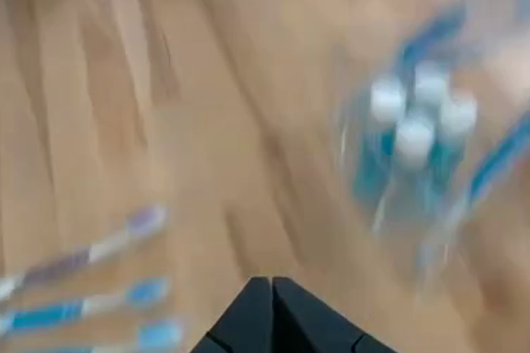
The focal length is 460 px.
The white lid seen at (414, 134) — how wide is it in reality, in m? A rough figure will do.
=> roughly 0.02 meters
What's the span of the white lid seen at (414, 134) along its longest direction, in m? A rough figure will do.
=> roughly 0.03 meters
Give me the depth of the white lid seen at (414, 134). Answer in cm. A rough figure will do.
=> roughly 26 centimeters
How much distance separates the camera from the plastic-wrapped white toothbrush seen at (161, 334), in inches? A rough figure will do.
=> roughly 13 inches
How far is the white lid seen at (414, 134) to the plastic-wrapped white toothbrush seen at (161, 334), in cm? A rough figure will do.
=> roughly 21 centimeters
